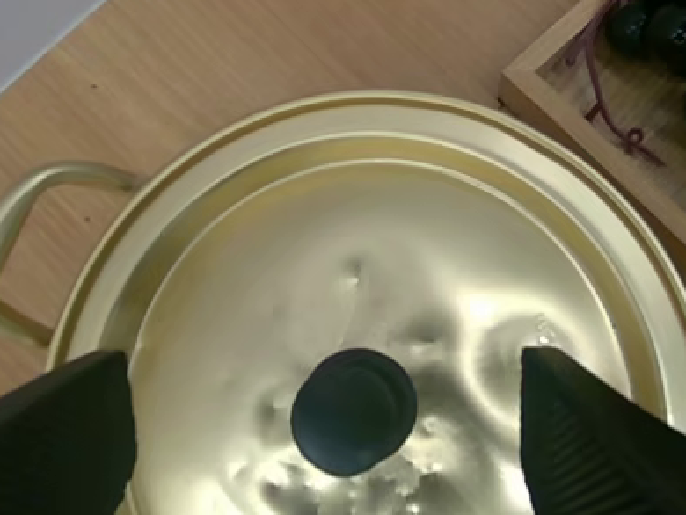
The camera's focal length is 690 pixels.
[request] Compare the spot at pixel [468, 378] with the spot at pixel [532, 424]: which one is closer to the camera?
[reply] the spot at pixel [532, 424]
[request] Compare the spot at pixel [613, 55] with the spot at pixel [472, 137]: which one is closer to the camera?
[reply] the spot at pixel [472, 137]
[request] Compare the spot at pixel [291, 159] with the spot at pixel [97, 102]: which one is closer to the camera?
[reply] the spot at pixel [291, 159]
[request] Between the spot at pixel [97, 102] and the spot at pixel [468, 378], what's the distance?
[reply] approximately 19.8 cm
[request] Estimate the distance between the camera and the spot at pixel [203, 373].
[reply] approximately 18.8 cm
